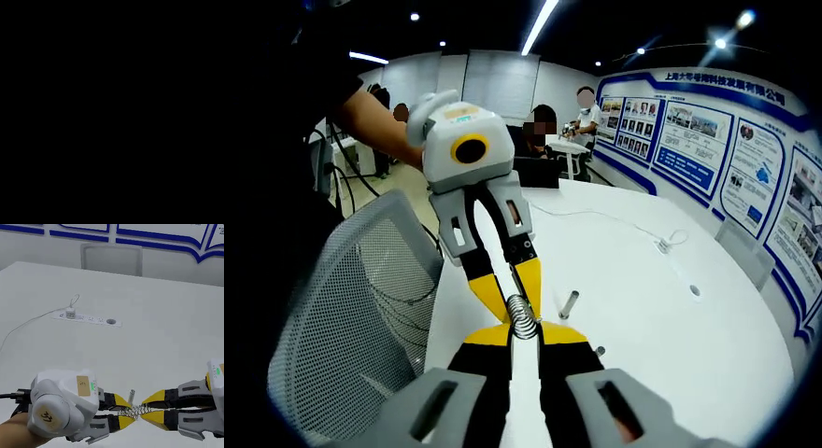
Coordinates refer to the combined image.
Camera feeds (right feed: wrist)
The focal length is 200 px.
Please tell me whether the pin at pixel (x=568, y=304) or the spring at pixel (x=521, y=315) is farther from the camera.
pin
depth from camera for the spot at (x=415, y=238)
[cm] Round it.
31
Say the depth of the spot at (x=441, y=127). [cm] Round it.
11
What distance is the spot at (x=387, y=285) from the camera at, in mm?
239
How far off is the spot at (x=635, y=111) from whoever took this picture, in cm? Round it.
258
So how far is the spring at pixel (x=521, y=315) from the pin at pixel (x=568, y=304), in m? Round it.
0.17
